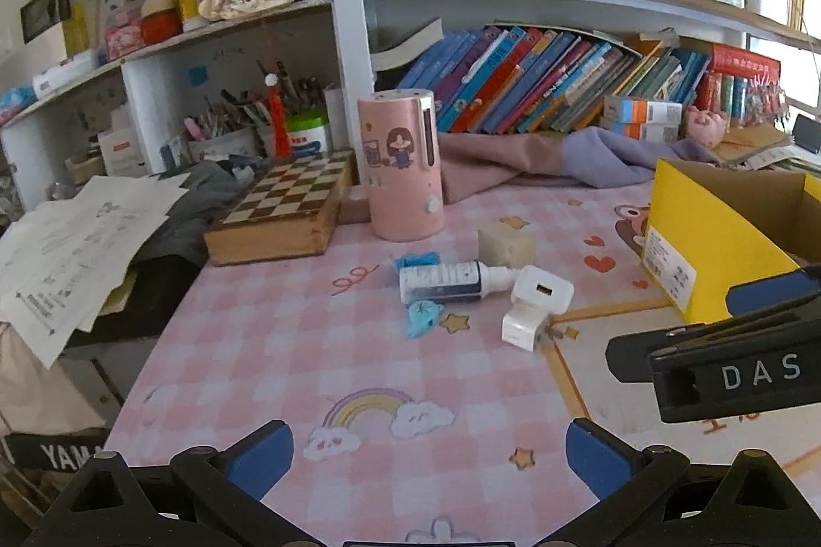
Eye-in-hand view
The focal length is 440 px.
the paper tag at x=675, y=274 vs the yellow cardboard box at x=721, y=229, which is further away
The paper tag
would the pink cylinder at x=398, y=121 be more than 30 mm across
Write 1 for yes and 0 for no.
1
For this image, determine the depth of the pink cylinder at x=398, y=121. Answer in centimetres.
Approx. 41.2 cm
